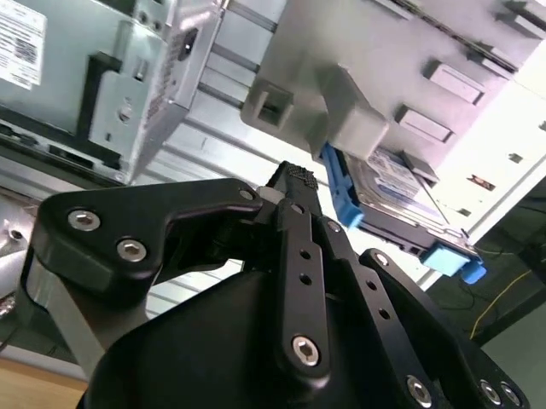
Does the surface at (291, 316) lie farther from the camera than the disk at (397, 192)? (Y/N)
N
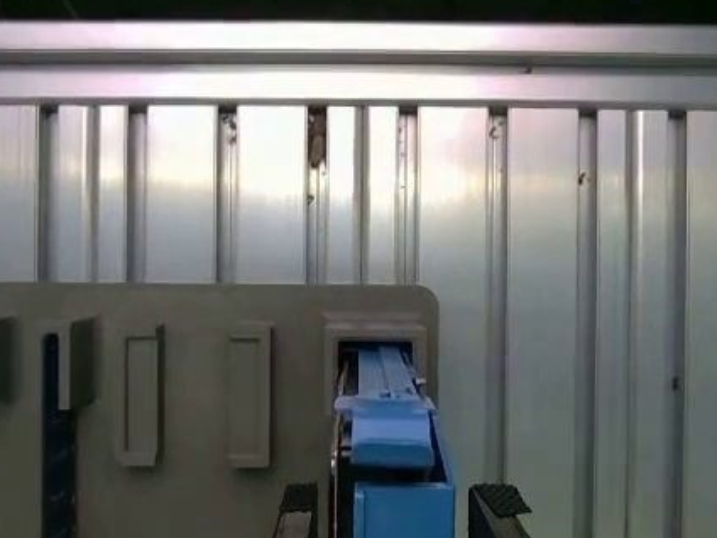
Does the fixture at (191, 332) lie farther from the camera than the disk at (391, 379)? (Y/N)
Y
